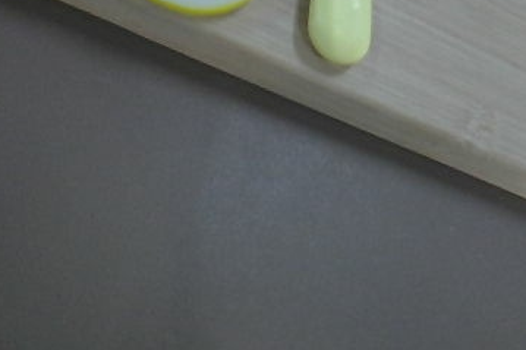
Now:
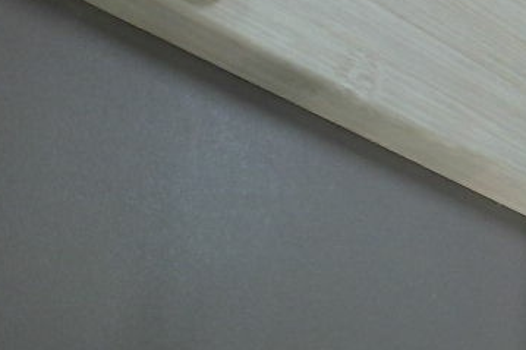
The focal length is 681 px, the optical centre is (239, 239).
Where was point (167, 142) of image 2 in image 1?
[304, 198]
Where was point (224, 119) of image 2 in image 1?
[353, 172]
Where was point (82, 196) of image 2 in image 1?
[235, 252]
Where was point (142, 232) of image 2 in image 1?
[286, 281]
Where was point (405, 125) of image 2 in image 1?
[520, 170]
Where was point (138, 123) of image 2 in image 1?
[278, 182]
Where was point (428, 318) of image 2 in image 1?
out of view
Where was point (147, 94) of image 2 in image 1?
[285, 154]
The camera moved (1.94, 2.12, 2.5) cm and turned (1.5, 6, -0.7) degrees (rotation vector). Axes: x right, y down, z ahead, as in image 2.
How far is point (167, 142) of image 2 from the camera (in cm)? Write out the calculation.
Match in image 1: (304, 198)
Lens distortion: small
With the camera's turn undone = (304, 198) rotated by (-1.5, -6, 0.7) degrees = (233, 216)
Parallax in y = 216 − 142 = 74 px
Pixels from centre = 216 − 239 = -23 px
Depth = (focal length × move down − pixels from centre × move ahead) ÷ parallax = (681 × 2.12 − (-23) × 2.5) ÷ 74 = (1443.72 − (-57.5)) ÷ 74 = 1501.22 ÷ 74 = 20.3 cm
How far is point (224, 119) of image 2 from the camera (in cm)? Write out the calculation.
Match in image 1: (353, 172)
Lens distortion: small
With the camera's turn undone = (353, 172) rotated by (-1.5, -6, 0.7) degrees = (281, 192)
Parallax in y = 192 − 119 = 73 px
Pixels from centre = 192 − 239 = -47 px
Depth = (focal length × move down − pixels from centre × move ahead) ÷ parallax = (681 × 2.12 − (-47) × 2.5) ÷ 73 = (1443.72 − (-117.5)) ÷ 73 = 1561.22 ÷ 73 = 21.4 cm
